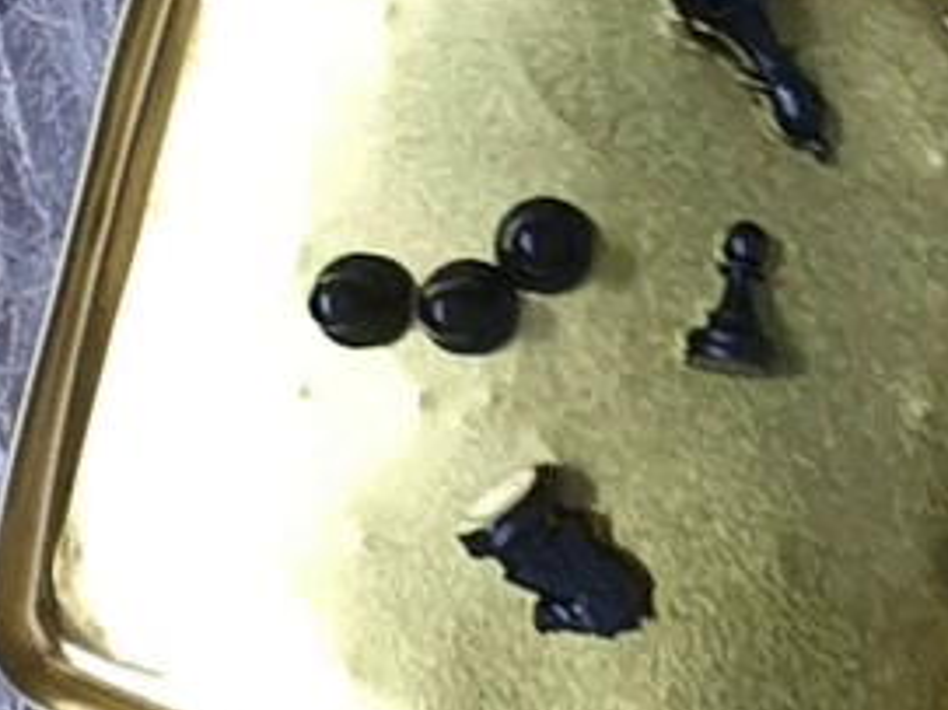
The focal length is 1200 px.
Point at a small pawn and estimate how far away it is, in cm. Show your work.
Location: (729, 344)
Endpoints: (731, 229), (731, 372)
Span in pixels = 372 − 229 = 143 px
Physical span ≈ 2.3 cm
Depth = focal length × physical span ÷ span in pixels = 1200 × 2.3 ÷ 143 = 19.3 cm
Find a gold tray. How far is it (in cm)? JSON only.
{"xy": [404, 29], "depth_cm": 20.2}
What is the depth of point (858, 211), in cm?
19.6
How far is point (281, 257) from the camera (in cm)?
19.9
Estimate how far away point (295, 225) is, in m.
0.199
